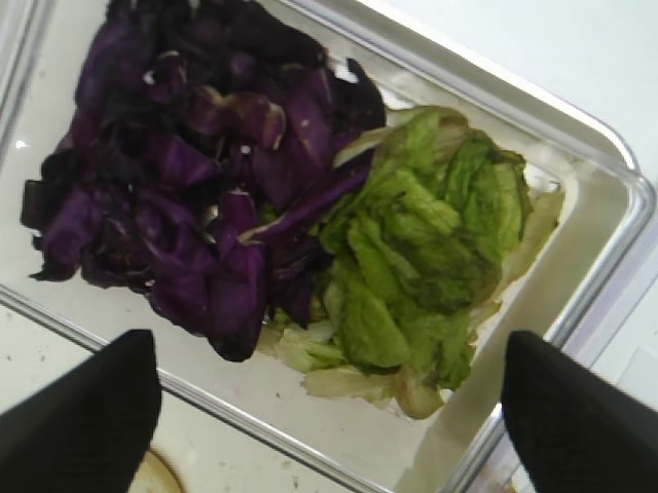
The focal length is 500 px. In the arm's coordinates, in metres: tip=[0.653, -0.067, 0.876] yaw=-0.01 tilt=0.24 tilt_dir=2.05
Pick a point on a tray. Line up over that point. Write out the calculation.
Tray: pixel (371, 449)
Where the gripper would land: (346, 304)
Gap right in the image ≈ 0.008 m
Gap up in the image ≈ -0.082 m
Image right, in the arm's axes = (cos(yaw), sin(yaw)) = (cos(-0.01), sin(-0.01)) = (1.000, -0.010)
Image up, in the arm's axes = (-sin(yaw), cos(yaw)) = (0.010, 1.000)
Move = gap right × image right + gap up × image up = 0.008 × (1.000, -0.010) + (-0.082) × (0.010, 1.000) = (0.007, -0.082) m
Target = tip + move = (0.653, -0.067) + (0.007, -0.082) = (0.660, -0.149) m
Length of the move = √(0.007² + (-0.082)²) = 0.082 m
Already lined up (within 0.02 m)? 0.082 ≥ 0.02, so no
